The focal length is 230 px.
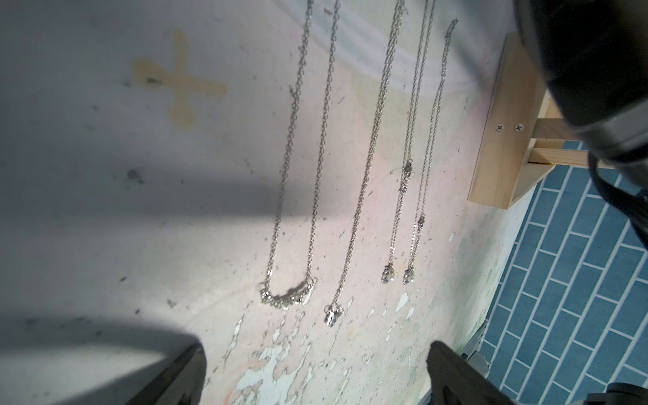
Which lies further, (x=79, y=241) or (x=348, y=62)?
(x=348, y=62)

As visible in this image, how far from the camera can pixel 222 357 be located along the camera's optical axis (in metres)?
0.106

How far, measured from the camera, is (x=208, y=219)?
0.083m

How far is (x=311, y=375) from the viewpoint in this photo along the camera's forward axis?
0.158 m

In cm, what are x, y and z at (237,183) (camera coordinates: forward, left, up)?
(8.6, 3.0, 1.2)

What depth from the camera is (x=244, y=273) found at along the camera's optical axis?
100mm

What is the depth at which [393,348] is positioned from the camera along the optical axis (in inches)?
9.68

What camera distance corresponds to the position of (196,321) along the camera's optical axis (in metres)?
0.092

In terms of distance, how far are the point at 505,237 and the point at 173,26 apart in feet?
2.106

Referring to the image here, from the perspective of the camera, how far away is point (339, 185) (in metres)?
0.122

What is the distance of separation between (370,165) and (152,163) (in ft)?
0.344

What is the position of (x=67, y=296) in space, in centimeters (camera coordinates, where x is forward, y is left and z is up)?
(6.4, 7.1, -2.1)

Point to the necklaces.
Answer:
(285, 298)

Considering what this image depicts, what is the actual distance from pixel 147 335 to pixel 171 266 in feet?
0.083

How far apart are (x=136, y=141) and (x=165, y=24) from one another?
0.031m

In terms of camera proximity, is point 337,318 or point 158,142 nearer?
point 158,142

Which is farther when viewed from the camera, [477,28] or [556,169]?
[556,169]

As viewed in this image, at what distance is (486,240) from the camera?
1.277 feet
